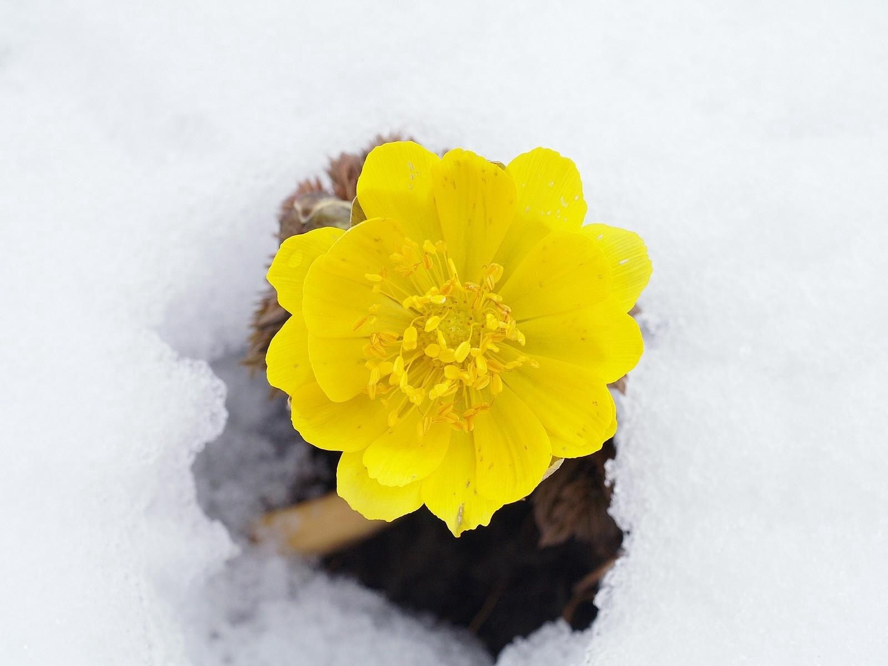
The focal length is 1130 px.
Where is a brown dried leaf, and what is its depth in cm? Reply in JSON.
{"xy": [578, 505], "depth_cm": 14.8}
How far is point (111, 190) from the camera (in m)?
0.148
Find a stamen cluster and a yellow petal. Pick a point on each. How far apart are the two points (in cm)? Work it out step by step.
Stamen cluster: at (439, 340), depth ~ 11.2 cm
Yellow petal: at (473, 208), depth ~ 11.4 cm
Offset across the image ~ 1.4 cm
Depth offset = 11.4 - 11.2 = 0.2 cm
Distance = sqrt(offset across the image**2 + depth offset**2) = sqrt(1.4**2 + 0.2**2) = 1.4 cm
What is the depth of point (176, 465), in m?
0.142
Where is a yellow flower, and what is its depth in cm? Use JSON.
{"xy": [457, 331], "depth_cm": 11.8}
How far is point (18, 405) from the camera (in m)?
0.135
